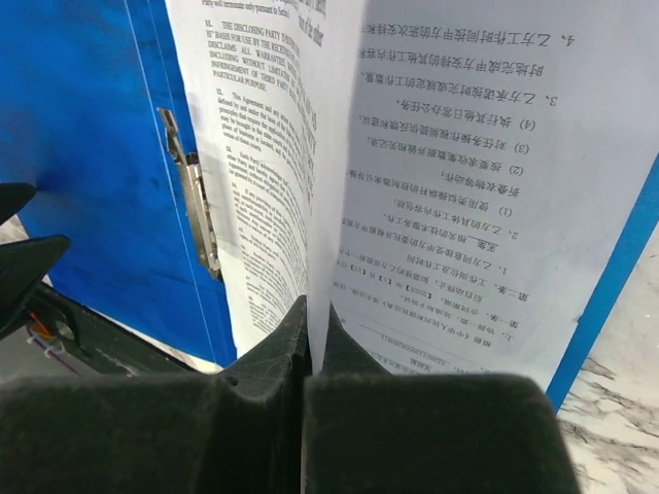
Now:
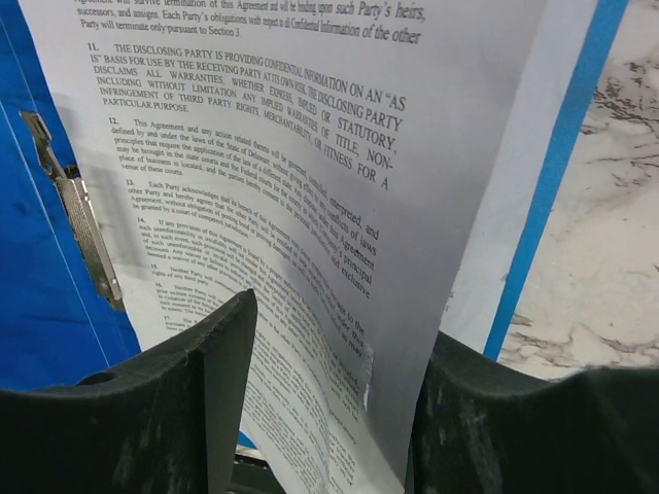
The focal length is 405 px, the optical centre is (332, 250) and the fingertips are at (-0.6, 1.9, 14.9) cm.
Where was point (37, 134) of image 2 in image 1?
[168, 126]
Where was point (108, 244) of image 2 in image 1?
[214, 222]
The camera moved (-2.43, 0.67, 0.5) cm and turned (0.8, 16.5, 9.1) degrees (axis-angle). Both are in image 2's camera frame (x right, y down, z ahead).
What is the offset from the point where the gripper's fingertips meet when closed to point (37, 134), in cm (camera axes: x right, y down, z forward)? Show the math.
Same point in image 1: (168, 126)
Lens distortion: small
Corrected for the turn = (168, 126) rotated by (-0.8, -16.5, -9.1) degrees = (-11, 152)
Disparity in x = -11 − 37 = -48 px
Pixels from centre = -11 − 332 = -343 px
Depth = (focal length × move right − pixels from centre × move ahead) / disparity = (405 × (-2.43) − (-343) × 0.5) / (-48) = (-984.15 − (-171.5)) / (-48) = -812.65 / (-48) = 16.9 cm
Right of the camera ≈ -12.5 cm
Down from the camera ≈ -4.9 cm
From the fingertips = (right, down, depth) − fingertips = (-12.5, -4.9, 16.9) − (-0.6, 1.9, 14.9) = (-11.9, -6.8, 2.0) cm
If I closed now, would that point be between the fingertips? no
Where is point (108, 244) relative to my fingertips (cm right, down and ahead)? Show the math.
Same point in image 1: (214, 222)
Lens distortion: small
Corrected for the turn = (214, 222) rotated by (-0.8, -16.5, -9.1) degrees = (69, 256)
Disparity in x = 69 − 108 = -39 px
Pixels from centre = 69 − 332 = -263 px
Depth = (focal length × move right − pixels from centre × move ahead) / disparity = (405 × (-2.43) − (-263) × 0.5) / (-39) = (-984.15 − (-131.5)) / (-39) = -852.65 / (-39) = 21.9 cm
Right of the camera = (x − centre x) × depth / focal length = (108 − 332) × 21.9 / 405 = -12.1 cm
Down from the camera = (y − centre y) × depth / focal length = (244 − 250) × 21.9 / 405 = -0.3 cm
From the fingertips = (right, down, depth) − fingertips = (-12.1, -0.3, 21.9) − (-0.6, 1.9, 14.9) = (-11.5, -2.2, 7.0) cm
If I closed now, would that point be between the fingertips? no
